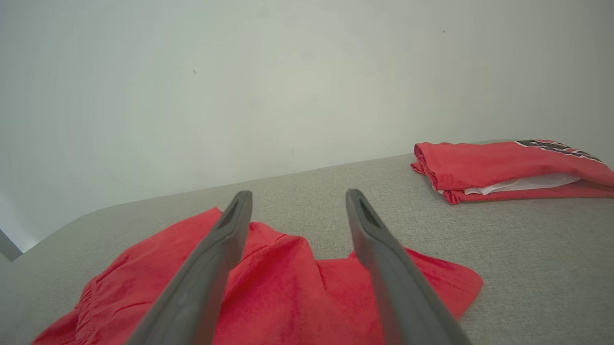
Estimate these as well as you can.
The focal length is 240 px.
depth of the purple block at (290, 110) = purple block not found
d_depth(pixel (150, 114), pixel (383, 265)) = 0.561 meters
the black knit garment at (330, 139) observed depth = no black knit garment in this image
